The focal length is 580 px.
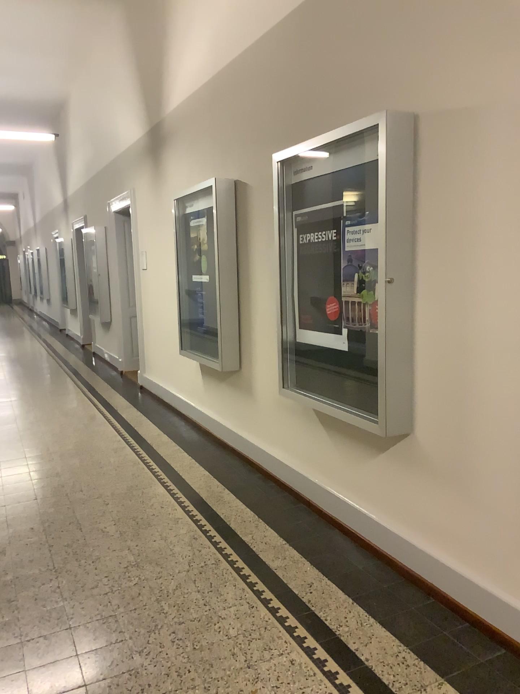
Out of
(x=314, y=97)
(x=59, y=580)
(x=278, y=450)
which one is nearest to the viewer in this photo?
(x=59, y=580)

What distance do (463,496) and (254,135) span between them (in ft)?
9.07

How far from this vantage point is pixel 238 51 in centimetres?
419

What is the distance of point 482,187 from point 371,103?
2.87 ft

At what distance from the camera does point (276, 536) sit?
10.8 ft

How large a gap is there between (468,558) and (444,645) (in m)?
0.36

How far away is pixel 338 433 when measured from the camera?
338cm

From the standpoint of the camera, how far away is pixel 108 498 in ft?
12.7

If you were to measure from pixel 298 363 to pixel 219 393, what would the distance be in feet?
4.87

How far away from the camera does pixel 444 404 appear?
2.57m

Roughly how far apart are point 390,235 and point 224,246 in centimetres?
212

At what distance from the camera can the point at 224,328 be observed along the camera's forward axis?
4.69 meters

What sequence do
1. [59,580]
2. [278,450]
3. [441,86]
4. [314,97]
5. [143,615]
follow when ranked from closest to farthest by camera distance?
[441,86]
[143,615]
[59,580]
[314,97]
[278,450]

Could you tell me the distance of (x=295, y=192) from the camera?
135 inches

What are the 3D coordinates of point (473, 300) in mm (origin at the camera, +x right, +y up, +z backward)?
(880, 157, -2357)

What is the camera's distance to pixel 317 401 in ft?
11.3

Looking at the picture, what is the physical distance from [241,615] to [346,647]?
49cm

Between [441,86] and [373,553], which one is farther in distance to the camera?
[373,553]

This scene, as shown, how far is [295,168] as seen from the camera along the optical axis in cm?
338

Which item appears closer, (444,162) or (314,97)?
(444,162)

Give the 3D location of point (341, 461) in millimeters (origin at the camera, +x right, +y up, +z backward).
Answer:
(480, -708, -3359)

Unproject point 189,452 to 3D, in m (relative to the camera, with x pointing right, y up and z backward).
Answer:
(-0.59, -0.96, -4.90)
